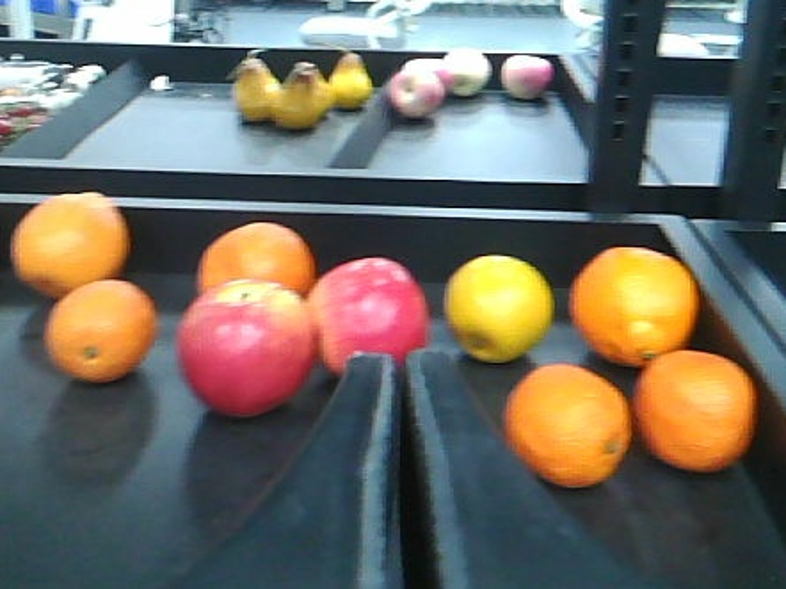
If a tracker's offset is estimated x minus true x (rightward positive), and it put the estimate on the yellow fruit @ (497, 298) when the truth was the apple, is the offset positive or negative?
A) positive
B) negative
A
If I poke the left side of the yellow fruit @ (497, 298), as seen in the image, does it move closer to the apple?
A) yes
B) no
B
